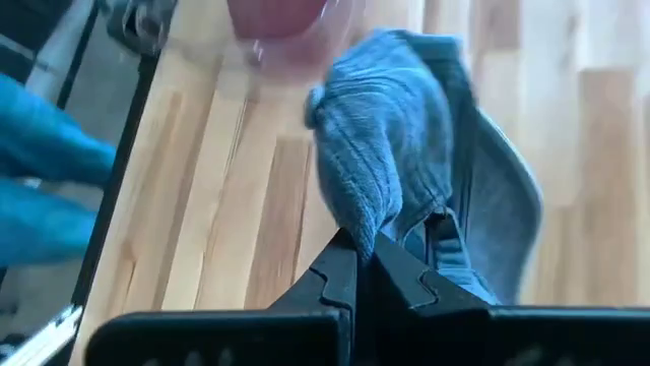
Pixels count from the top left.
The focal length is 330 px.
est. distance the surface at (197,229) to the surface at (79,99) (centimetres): 187.8
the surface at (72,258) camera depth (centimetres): 70.1
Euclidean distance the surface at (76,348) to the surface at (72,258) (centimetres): 47.5
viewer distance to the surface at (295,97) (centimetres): 34.1
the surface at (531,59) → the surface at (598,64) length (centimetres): 5.0
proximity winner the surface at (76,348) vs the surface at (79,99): surface at (76,348)
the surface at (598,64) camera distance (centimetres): 27.2
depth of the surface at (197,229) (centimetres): 33.2
